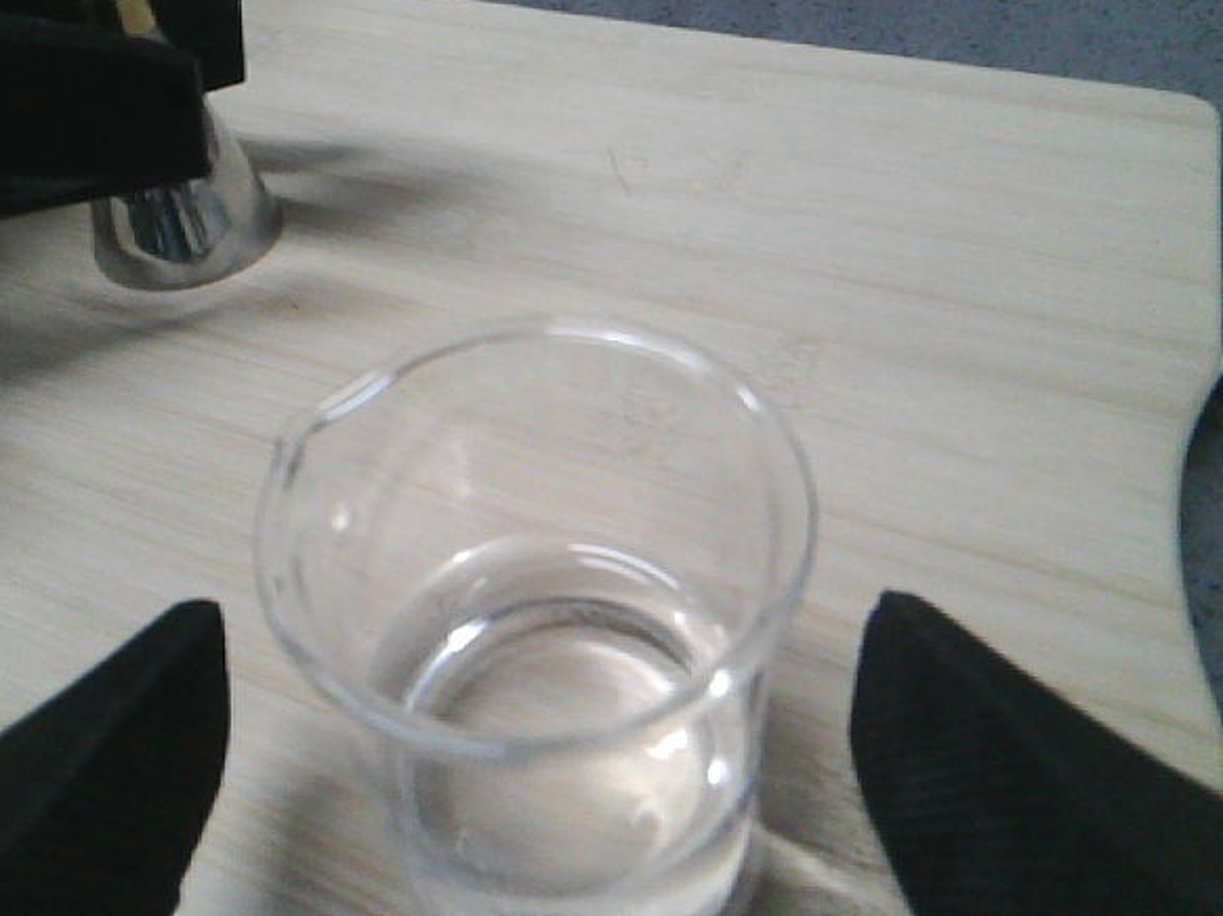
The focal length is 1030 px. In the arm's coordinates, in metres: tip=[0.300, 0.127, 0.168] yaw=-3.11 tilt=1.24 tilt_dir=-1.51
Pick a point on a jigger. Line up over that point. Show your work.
Jigger: at (188, 234)
Where the gripper would land: (583, 777)
Offset right in the image ≈ -0.074 m
Offset up in the image ≈ 0.115 m
Image right, in the arm's axes = (cos(yaw), sin(yaw)) = (cos(-3.11), sin(-3.11)) = (-1.000, -0.032)
Image up, in the arm's axes = (-sin(yaw), cos(yaw)) = (0.032, -1.000)
Move = offset right * image right + offset up * image up = -0.074 * (-1.000, -0.032) + 0.115 * (0.032, -1.000) = (0.078, -0.113) m
Goal = tip + move = (0.300, 0.127) + (0.078, -0.113) = (0.378, 0.014) m
Distance to move = sqrt(0.078^2 + (-0.113)^2) = 0.137 m
Lined up before the move (within 0.02 m)? 0.137 >= 0.02, so no
